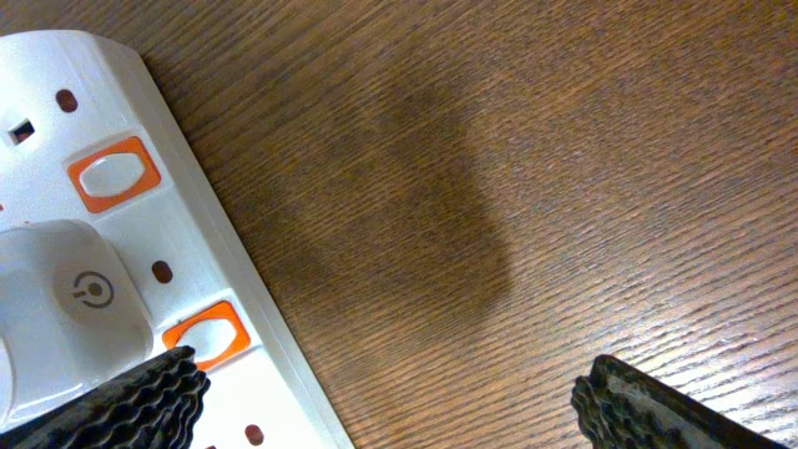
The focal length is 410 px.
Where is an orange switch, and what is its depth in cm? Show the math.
Position in the image: (201, 332)
Opposite edges: (194, 315), (219, 363)
Size in the image = √((219 − 194)² + (363 − 315)²) = 54 px
Actual size ≈ 1.6 cm
Distance = focal length × actual size / size in the image = 410 × 1.6 / 54 = 12.1 cm
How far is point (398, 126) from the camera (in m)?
0.127
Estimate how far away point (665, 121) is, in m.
0.115
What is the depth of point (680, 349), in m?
0.122
